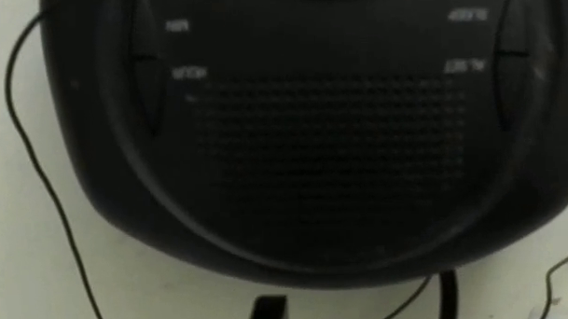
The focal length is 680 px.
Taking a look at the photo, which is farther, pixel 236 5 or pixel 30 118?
pixel 30 118

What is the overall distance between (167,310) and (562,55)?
13.1 cm

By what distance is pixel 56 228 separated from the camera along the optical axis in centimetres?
20.7

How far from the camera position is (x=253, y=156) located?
15.1 centimetres

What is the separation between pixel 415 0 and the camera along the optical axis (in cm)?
14.3

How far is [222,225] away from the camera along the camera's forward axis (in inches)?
6.12

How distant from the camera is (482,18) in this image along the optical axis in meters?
0.142

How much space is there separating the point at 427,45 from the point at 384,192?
0.033 meters

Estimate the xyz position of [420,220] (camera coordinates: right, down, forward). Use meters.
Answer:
(0.031, 0.014, 0.151)

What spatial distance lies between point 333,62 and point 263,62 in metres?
0.015

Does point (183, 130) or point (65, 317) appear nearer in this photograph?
point (183, 130)

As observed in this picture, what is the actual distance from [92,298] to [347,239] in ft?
0.302

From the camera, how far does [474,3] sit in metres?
0.142

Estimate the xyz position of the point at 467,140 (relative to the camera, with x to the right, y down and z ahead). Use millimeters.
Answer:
(40, -4, 146)

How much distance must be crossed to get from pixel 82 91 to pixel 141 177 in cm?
2.3

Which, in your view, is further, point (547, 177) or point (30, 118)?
point (30, 118)

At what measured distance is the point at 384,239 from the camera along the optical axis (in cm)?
15.3

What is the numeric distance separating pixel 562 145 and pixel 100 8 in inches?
4.08

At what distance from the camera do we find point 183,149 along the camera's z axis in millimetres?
153

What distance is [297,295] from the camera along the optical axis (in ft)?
0.659

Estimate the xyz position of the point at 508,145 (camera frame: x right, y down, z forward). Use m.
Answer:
(0.049, -0.003, 0.145)
